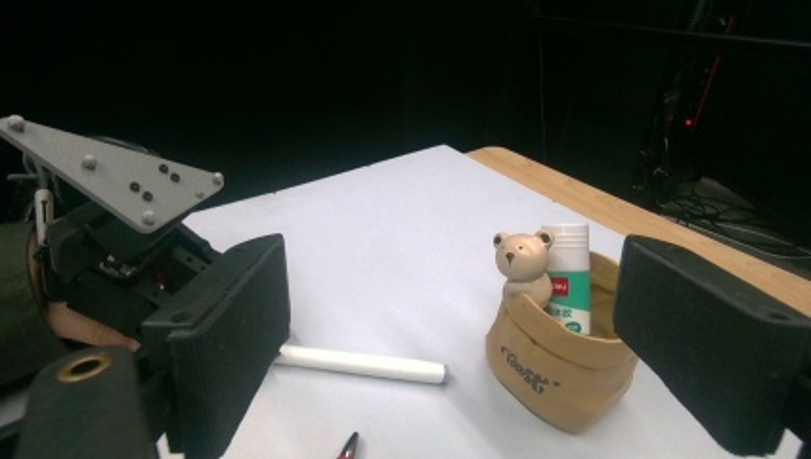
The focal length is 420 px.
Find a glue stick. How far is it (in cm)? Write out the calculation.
Position in the image: (570, 301)
Edges: (551, 279), (587, 278)
Apparent size = √((587 − 551)² + (279 − 278)²) = 36 px
Physical size ≈ 2.0 cm
Depth = focal length × physical size / apparent size = 420 × 2.0 / 36 = 23.3 cm
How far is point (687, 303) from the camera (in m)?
0.076
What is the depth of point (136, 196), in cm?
20.4
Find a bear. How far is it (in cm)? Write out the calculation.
Position in the image: (523, 249)
Edges: (498, 268), (546, 268)
Apparent size = 546 − 498 = 48 px
Physical size ≈ 2.4 cm
Depth = focal length × physical size / apparent size = 420 × 2.4 / 48 = 21.0 cm
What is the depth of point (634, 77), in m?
1.302
